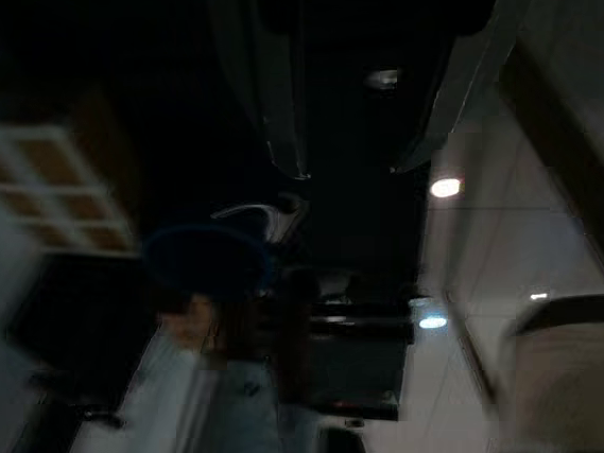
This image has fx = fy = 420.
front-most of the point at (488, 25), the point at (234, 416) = point at (488, 25)
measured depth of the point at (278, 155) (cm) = 10
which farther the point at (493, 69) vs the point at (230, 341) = point at (230, 341)
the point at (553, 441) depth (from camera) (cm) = 33
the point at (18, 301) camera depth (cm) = 95
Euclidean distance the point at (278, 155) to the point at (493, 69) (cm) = 5
